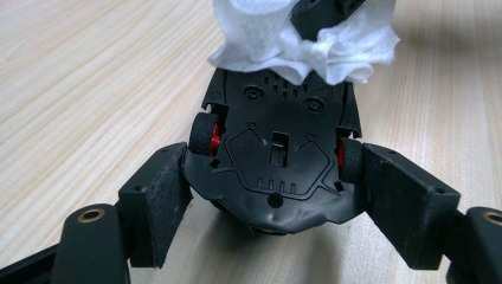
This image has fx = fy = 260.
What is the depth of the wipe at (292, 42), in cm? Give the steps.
Real size ≈ 7.9 cm
Endpoints: (224, 42), (397, 42)
Apparent size = 397 - 224 = 173 px
Distance = focal length × real size / apparent size = 260 × 7.9 / 173 = 11.9 cm
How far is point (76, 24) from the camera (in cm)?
21.4
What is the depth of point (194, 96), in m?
0.17
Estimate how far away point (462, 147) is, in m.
0.15
